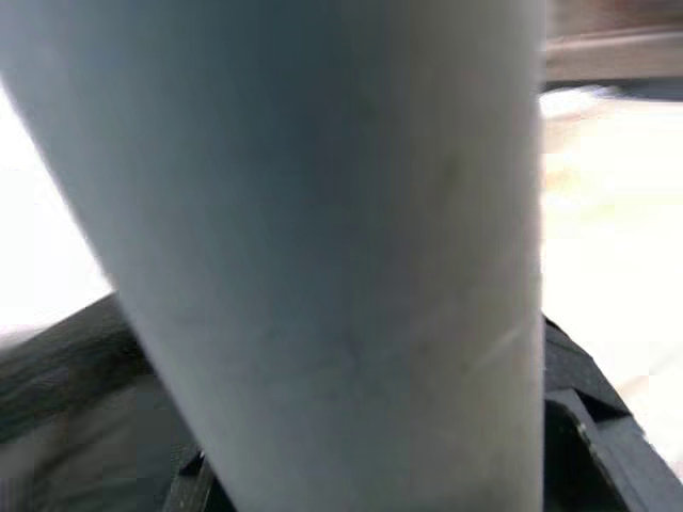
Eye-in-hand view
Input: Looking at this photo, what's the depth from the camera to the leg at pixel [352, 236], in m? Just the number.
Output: 0.050
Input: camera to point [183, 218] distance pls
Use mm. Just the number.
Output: 49
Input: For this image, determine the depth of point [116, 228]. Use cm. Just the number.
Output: 5.4
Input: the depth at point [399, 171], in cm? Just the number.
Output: 4.9
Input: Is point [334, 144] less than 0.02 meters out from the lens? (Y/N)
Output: N
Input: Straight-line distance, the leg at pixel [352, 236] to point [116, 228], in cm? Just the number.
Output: 3.0
